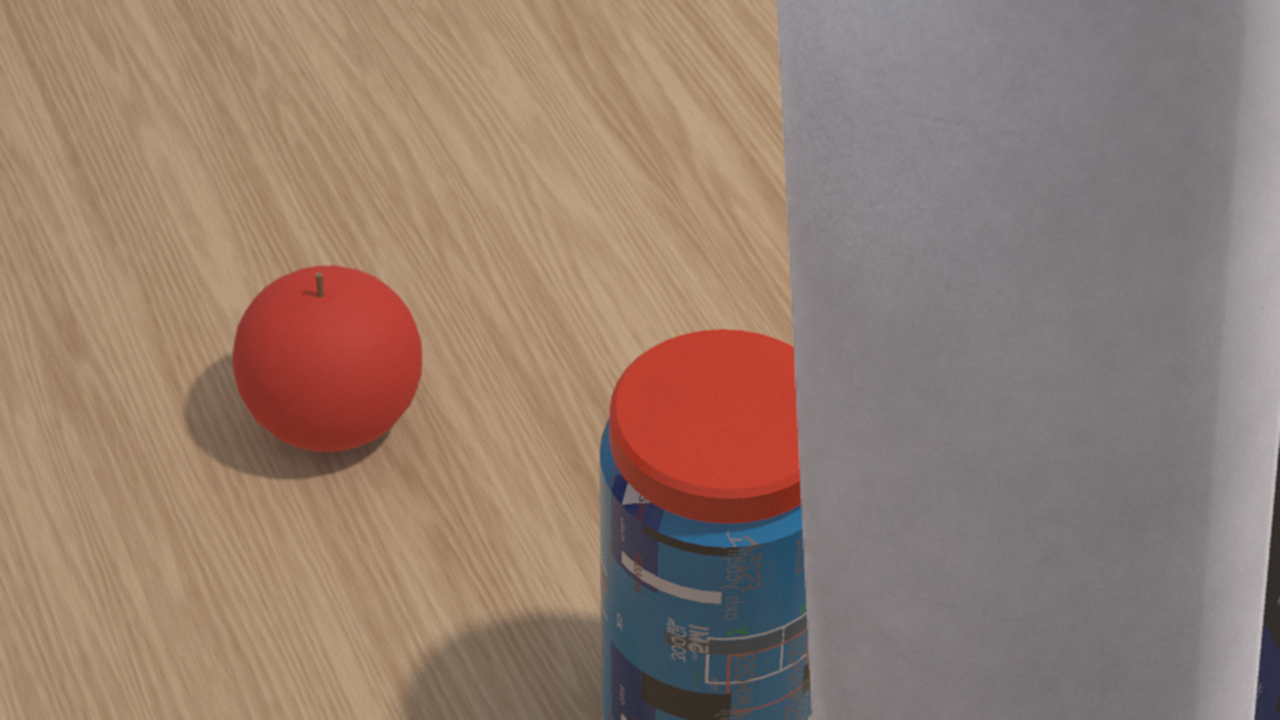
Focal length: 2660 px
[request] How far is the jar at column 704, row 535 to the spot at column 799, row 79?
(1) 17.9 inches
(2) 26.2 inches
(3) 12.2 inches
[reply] 1
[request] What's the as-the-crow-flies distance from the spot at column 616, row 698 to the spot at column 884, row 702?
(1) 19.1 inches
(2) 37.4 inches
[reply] 1
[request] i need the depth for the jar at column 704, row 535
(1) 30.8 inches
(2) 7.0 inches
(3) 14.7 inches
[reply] 1
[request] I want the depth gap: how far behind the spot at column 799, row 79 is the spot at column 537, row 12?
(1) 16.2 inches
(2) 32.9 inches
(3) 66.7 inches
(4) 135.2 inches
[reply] 2
